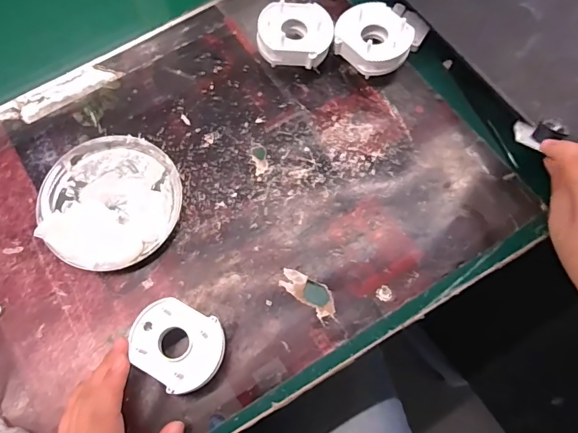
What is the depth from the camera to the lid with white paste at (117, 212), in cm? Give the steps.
Edge pixels: (36, 203), (182, 203)
Real size across the view ≈ 13.3 cm
Size in pixels = 182 - 36 = 146 px
Focal length ≈ 420 px
Distance from the camera = focal length * real size / size in pixels = 420 * 13.3 / 146 = 38.3 cm
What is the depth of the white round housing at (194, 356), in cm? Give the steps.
Edge pixels: (175, 297), (175, 395)
Real size across the view ≈ 7.6 cm
Size in pixels = 395 - 297 = 98 px
Distance from the camera = focal length * real size / size in pixels = 420 * 7.6 / 98 = 32.6 cm
